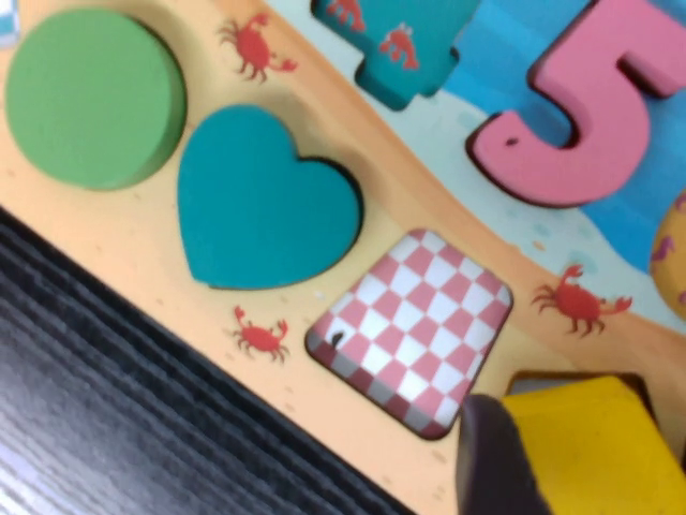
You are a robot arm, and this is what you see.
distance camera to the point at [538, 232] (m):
0.116
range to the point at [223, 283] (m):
0.119
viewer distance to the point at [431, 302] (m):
0.120
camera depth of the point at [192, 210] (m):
0.118
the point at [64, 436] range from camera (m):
0.134
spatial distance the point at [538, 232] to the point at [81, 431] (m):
0.098
